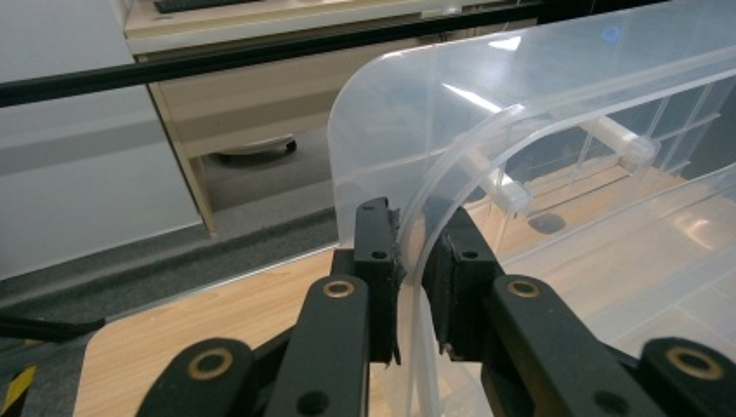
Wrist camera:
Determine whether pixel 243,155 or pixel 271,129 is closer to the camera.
pixel 271,129
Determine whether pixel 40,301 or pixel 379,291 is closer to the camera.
pixel 379,291
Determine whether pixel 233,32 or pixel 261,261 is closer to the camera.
pixel 233,32
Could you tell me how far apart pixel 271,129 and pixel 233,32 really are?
approx. 1.1 feet
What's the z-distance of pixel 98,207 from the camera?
approx. 4.0 feet
